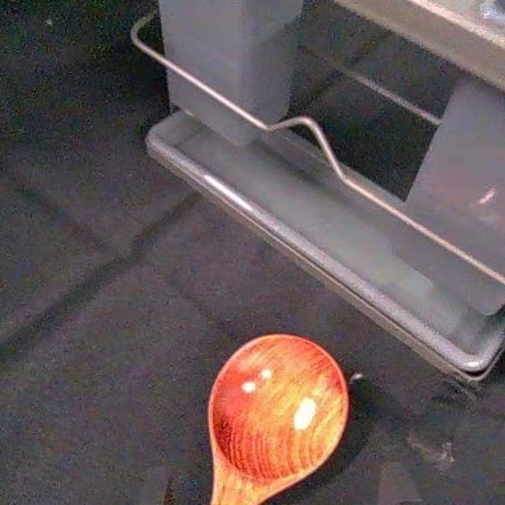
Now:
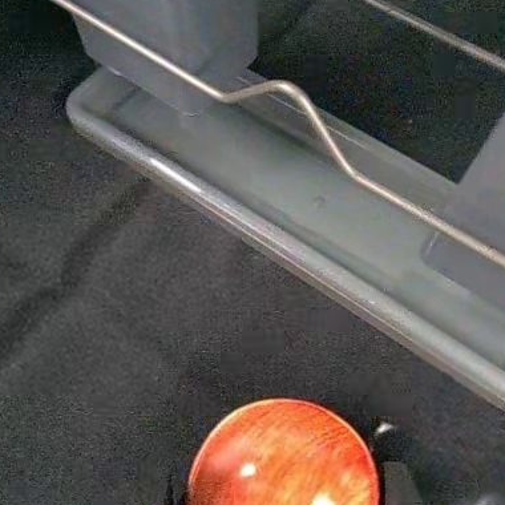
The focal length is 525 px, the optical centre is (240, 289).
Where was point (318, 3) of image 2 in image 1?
[335, 87]
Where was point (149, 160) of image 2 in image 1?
[203, 176]
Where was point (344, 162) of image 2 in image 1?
[338, 170]
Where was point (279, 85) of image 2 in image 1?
[303, 119]
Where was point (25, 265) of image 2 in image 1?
[105, 241]
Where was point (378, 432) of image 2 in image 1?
[352, 378]
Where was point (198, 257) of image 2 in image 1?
[232, 248]
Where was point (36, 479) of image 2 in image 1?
[98, 386]
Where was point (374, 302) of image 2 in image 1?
[356, 285]
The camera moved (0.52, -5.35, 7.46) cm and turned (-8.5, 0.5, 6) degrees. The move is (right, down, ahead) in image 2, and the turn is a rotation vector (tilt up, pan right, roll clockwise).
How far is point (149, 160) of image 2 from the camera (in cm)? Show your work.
Match in image 1: (203, 176)
Lens distortion: small
Corrected for the turn = (203, 176) rotated by (8.5, -0.5, -6) degrees = (180, 96)
Disparity in y = 96 − 160 = -64 px
Pixels from centre = 96 − 289 = -193 px
Depth = (focal length × move down − pixels from centre × move ahead) ÷ disparity = (525 × (-5.35) − (-193) × 7.46) ÷ (-64) = (-2808.75 − (-1439.78)) ÷ (-64) = -1368.97 ÷ (-64) = 21.4 cm
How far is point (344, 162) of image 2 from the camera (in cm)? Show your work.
Match in image 1: (338, 170)
Lens distortion: small
Corrected for the turn = (338, 170) rotated by (8.5, -0.5, -6) degrees = (320, 75)
Disparity in y = 75 − 162 = -87 px
Pixels from centre = 75 − 289 = -214 px
Depth = (focal length × move down − pixels from centre × move ahead) ÷ disparity = (525 × (-5.35) − (-214) × 7.46) ÷ (-87) = (-2808.75 − (-1596.44)) ÷ (-87) = -1212.31 ÷ (-87) = 13.9 cm
